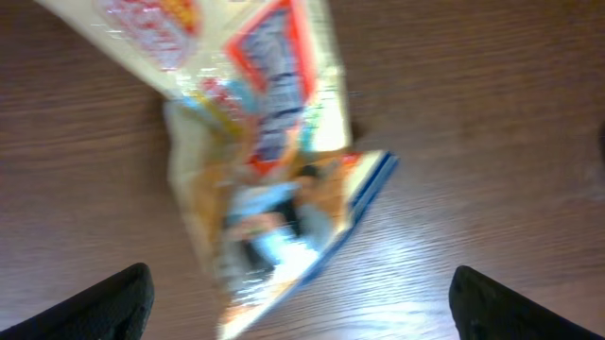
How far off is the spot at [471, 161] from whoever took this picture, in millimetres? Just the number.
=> 226
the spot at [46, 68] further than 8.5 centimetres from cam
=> Yes
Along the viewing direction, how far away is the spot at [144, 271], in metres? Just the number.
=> 0.091
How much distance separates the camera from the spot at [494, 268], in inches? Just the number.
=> 9.7
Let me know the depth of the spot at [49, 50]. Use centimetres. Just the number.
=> 17.5
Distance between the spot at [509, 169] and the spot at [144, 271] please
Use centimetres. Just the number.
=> 25.3
